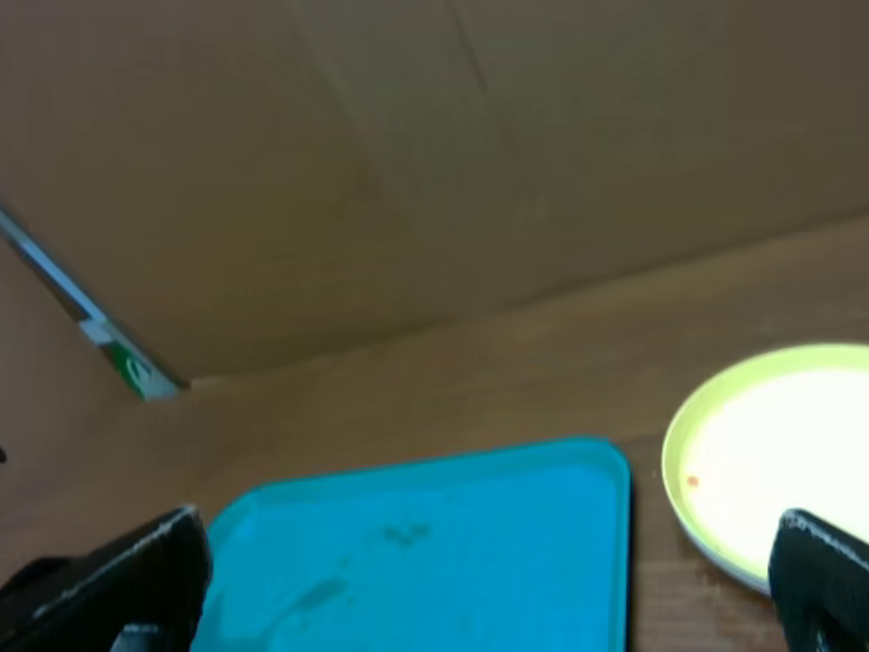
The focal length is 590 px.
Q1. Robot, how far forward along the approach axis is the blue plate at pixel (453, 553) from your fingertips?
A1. Approximately 0.247 m.

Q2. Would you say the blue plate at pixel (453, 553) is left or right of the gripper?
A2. Left.

